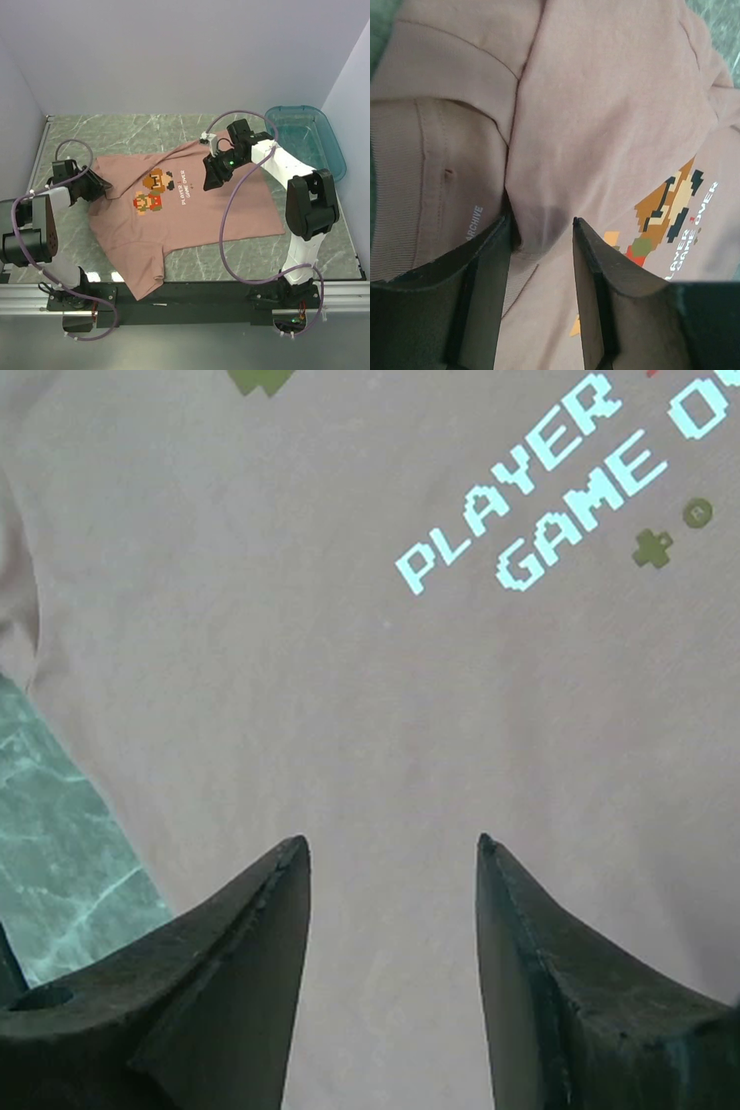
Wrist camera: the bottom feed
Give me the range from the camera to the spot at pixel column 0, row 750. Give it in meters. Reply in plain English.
The spot at pixel column 0, row 750 lies at roughly 0.358 meters from the camera.
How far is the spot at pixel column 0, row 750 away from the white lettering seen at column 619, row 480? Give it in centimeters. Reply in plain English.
Measured point to point, the spot at pixel column 0, row 750 and the white lettering seen at column 619, row 480 are 28.7 centimeters apart.
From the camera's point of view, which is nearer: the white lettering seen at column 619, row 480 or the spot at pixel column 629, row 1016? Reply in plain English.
Measured from the camera, the closer of the white lettering seen at column 619, row 480 and the spot at pixel column 629, row 1016 is the spot at pixel column 629, row 1016.
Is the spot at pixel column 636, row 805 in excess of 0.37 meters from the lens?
no
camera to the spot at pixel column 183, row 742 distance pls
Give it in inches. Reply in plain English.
The distance from the camera to the spot at pixel column 183, row 742 is 11.7 inches.
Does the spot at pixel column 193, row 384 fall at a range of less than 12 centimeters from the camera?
no
